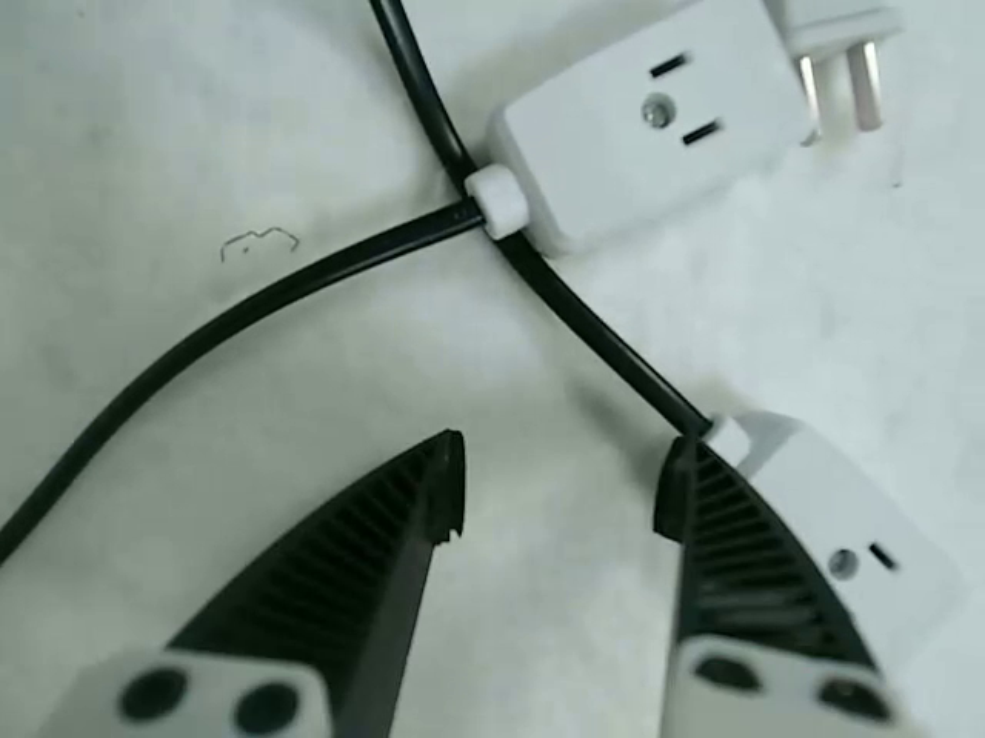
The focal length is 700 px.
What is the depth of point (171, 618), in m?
0.134
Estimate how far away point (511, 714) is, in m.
0.141
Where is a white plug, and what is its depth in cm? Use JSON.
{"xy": [668, 114], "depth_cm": 11.8}
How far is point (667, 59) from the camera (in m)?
0.116
